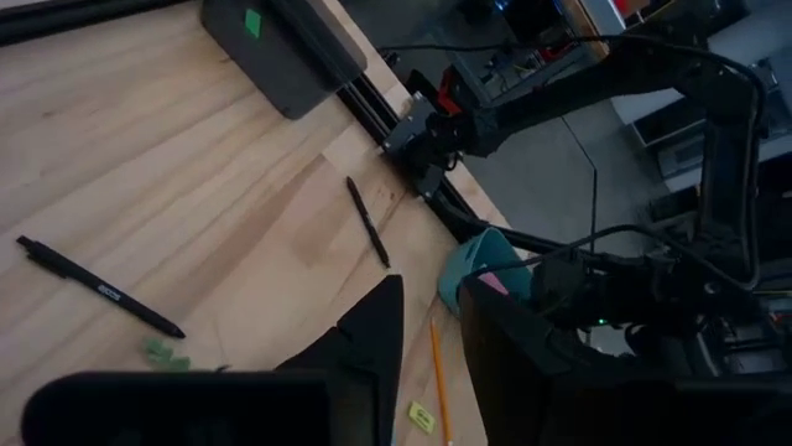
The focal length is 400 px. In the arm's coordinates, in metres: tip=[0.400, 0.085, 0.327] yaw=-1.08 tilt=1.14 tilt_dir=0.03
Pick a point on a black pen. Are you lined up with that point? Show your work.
Black pen: pixel (42, 254)
Where the gripper would land if lowered vertically: (118, 427)
Error right in the picture ≈ -0.096 m
Error up in the picture ≈ 0.113 m
Picture right, in the arm's axes = (cos(yaw), sin(yaw)) = (cos(-1.08), sin(-1.08)) = (0.471, -0.882)
Picture up, in the arm's axes = (-sin(yaw), cos(yaw)) = (0.882, 0.471)
Move = error right × picture right + error up × picture up = -0.096 × (0.471, -0.882) + 0.113 × (0.882, 0.471) = (0.054, 0.138) m
Target = tip + move = (0.400, 0.085) + (0.054, 0.138) = (0.454, 0.223) m
Distance to move = √(0.054² + 0.138²) = 0.148 m
Lined up (within 0.02 m)? 0.148 ≥ 0.02, so no
